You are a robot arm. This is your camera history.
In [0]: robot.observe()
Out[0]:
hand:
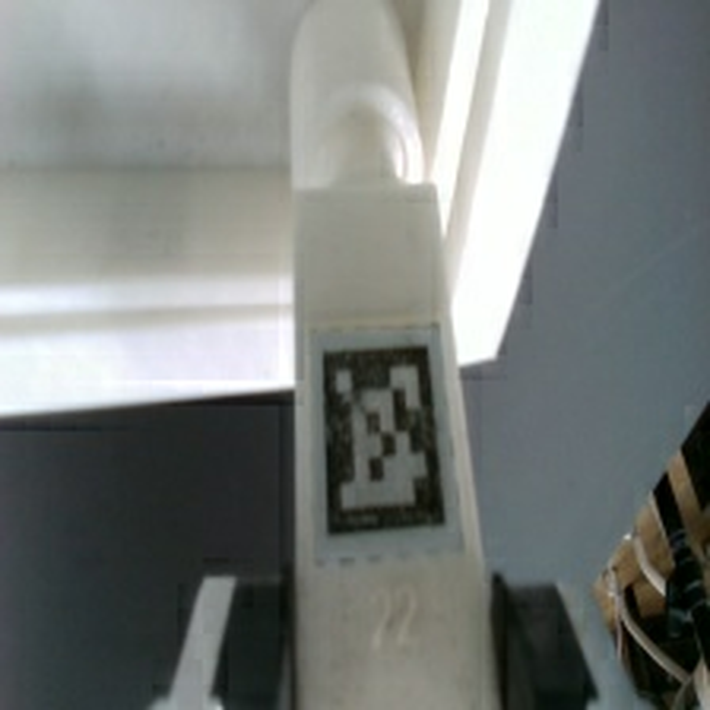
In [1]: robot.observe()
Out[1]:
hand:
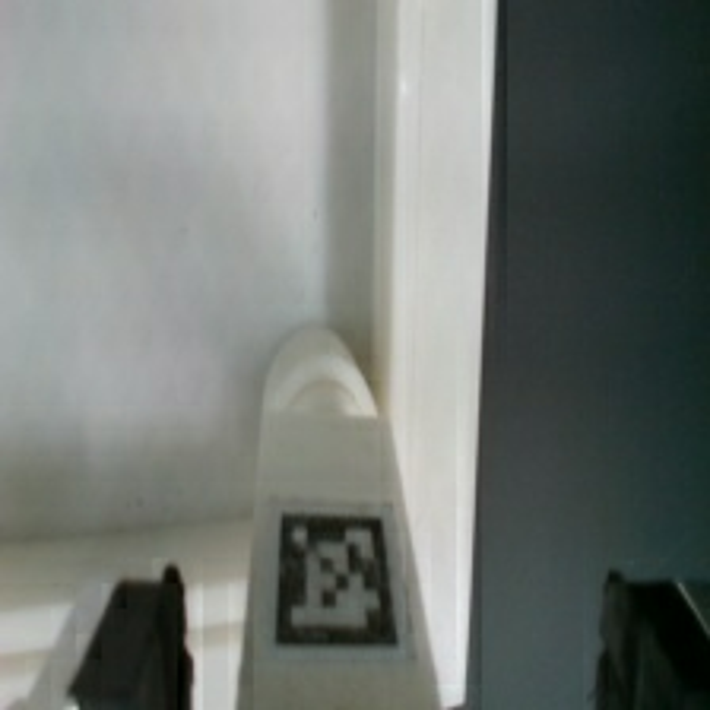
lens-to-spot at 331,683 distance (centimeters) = 8.0
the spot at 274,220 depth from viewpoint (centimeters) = 15.4
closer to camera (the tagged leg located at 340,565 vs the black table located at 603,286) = tagged leg
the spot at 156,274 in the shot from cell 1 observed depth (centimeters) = 14.8
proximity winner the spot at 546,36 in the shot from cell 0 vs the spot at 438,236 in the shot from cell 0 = spot at 438,236 in the shot from cell 0
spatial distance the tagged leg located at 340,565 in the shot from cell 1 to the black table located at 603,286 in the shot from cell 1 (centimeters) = 13.6
